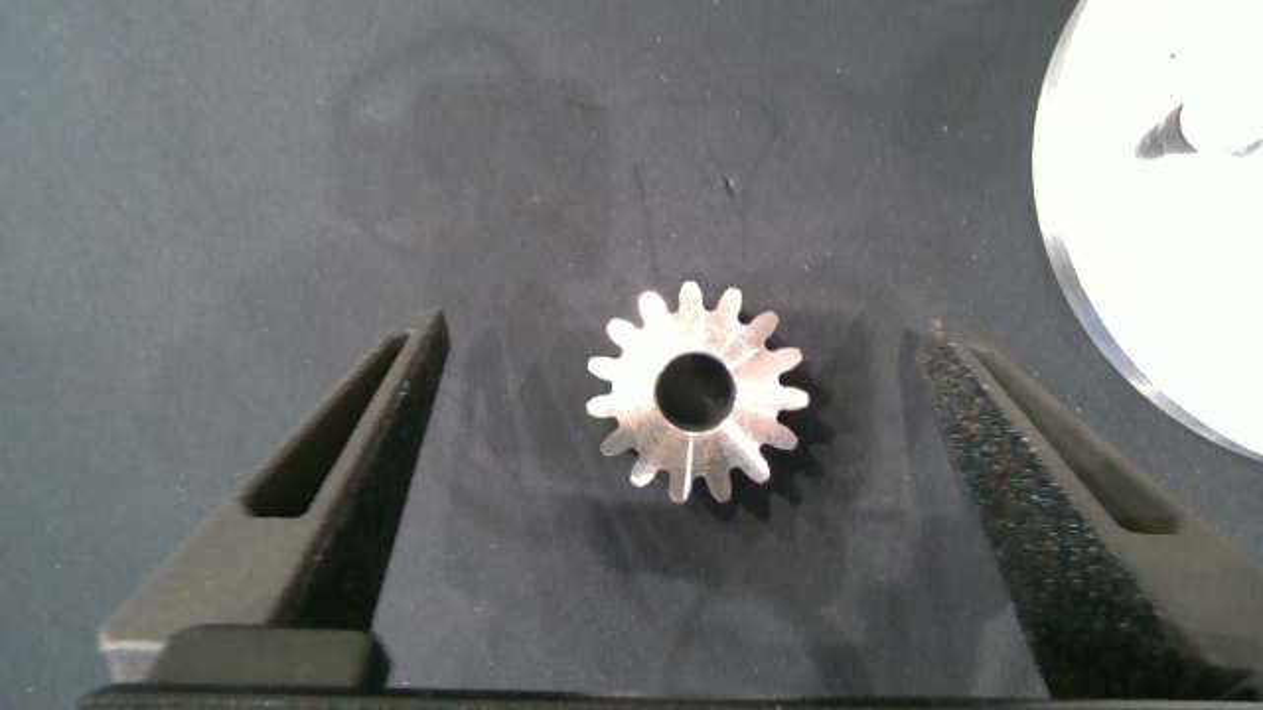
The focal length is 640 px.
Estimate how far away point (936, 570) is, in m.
0.143
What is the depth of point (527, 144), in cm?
15.3
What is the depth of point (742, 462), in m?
0.123
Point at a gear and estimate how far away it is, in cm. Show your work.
Pixel: (695, 401)
Edges: (692, 282), (700, 475)
Apparent size = √((700 - 692)² + (475 - 282)²) = 193 px
Physical size ≈ 3.8 cm
Depth = focal length × physical size / apparent size = 640 × 3.8 / 193 = 12.6 cm
